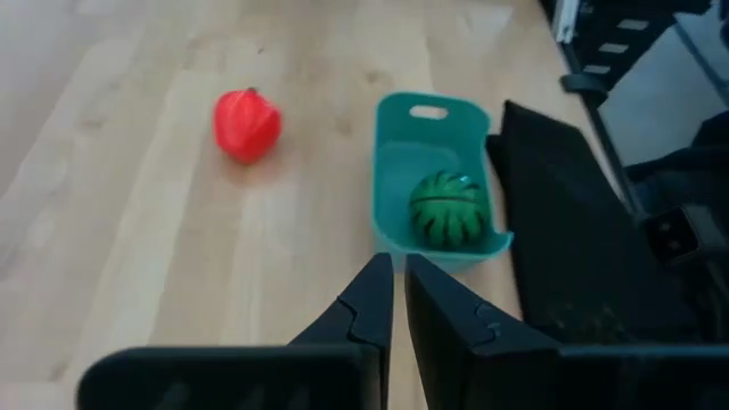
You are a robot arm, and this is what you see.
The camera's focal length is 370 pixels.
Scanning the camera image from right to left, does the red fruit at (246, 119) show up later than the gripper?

Yes.

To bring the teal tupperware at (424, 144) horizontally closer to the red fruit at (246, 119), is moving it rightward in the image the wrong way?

Yes.

